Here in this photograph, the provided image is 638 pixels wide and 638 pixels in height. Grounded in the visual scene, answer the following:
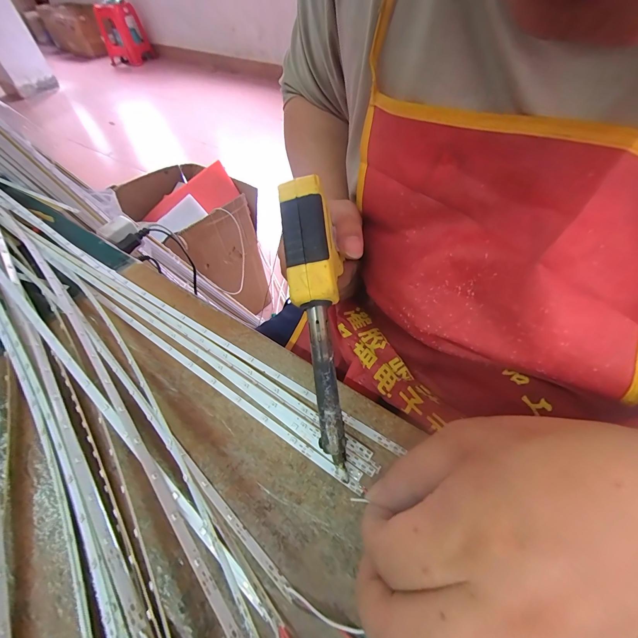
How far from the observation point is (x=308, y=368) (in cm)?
23.3

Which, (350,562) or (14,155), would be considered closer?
(350,562)

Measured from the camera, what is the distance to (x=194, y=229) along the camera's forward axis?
81.6 centimetres

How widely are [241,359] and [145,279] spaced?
14.5 cm

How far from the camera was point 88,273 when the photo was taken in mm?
273

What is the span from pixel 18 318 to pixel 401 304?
310 mm

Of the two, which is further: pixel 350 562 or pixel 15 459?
pixel 15 459

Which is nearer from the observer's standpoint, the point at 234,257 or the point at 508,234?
the point at 508,234

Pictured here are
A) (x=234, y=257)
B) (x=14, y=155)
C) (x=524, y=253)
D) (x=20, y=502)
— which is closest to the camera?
(x=524, y=253)

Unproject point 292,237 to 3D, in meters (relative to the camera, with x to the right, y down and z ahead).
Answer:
(-0.016, -0.049, 0.184)

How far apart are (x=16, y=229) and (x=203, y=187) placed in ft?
2.492

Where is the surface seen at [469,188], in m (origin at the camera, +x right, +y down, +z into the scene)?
(0.095, -0.082, 0.191)

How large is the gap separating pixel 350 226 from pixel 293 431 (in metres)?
0.157

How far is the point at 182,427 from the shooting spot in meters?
0.209

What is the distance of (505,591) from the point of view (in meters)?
0.097

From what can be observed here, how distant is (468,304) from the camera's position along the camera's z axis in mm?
194

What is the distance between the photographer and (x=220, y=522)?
14.9cm

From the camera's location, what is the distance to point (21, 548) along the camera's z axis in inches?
6.67

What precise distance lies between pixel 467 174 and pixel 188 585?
283 mm

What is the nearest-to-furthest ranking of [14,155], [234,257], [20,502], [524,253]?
[524,253] → [20,502] → [14,155] → [234,257]

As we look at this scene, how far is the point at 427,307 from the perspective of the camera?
0.203 meters

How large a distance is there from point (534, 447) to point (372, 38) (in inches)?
10.13

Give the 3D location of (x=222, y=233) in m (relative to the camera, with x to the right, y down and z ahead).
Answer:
(-0.280, -0.248, 0.878)
